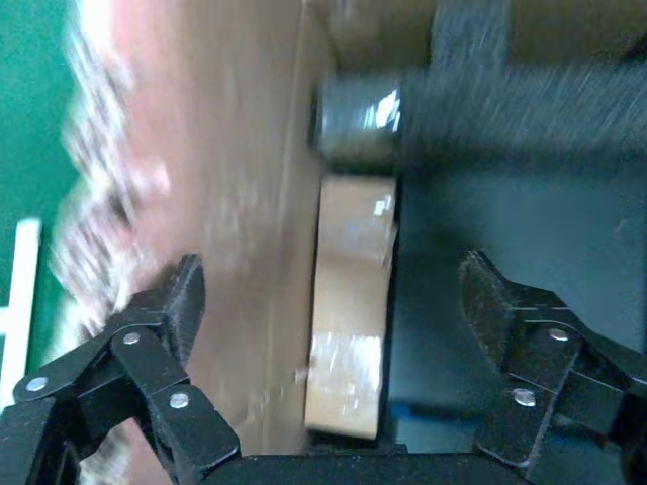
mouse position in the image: Mouse not found.
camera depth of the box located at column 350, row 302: 29.7 centimeters.
